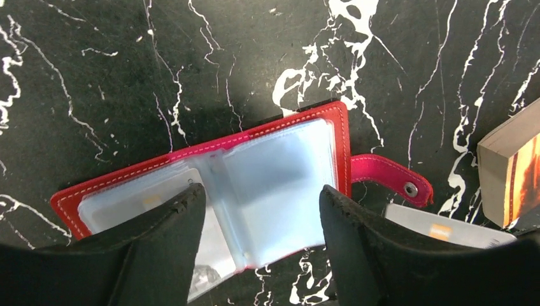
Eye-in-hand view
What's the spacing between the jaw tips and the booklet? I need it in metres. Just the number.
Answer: 0.191
